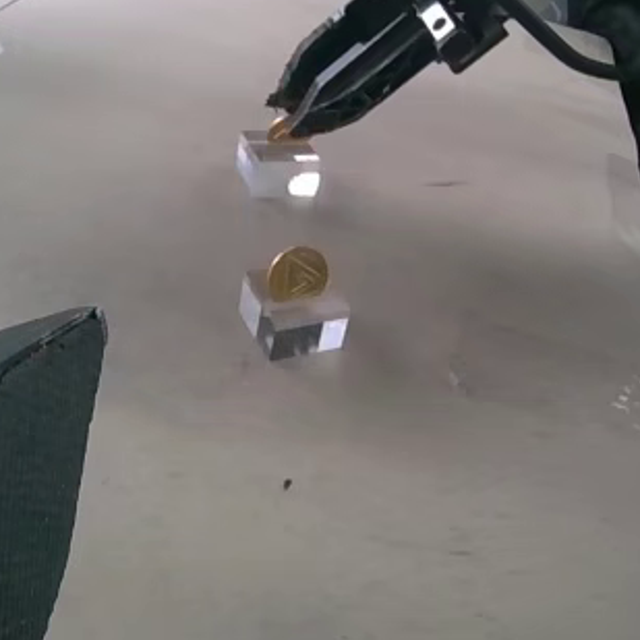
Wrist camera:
width across the gold coin at <301, 274>	2 centimetres
the gold coin at <301, 274> distance from lens	27 centimetres
